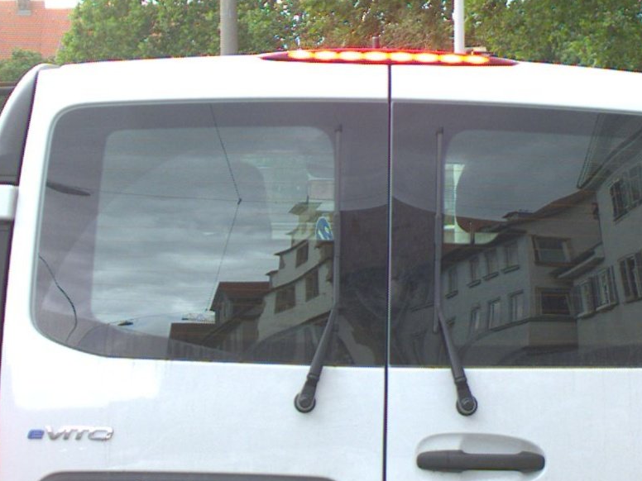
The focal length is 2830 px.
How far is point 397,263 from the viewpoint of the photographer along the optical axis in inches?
211

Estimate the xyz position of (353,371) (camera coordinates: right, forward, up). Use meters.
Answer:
(0.06, 5.45, -0.25)

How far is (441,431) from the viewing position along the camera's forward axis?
5.42 m

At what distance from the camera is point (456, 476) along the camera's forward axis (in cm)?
546

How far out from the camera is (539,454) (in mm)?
5451

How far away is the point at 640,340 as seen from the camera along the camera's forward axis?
5.49m

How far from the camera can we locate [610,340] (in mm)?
5461

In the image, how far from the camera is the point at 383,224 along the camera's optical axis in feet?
18.1

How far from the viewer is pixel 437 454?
17.8 feet

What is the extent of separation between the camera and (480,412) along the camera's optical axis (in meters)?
5.38
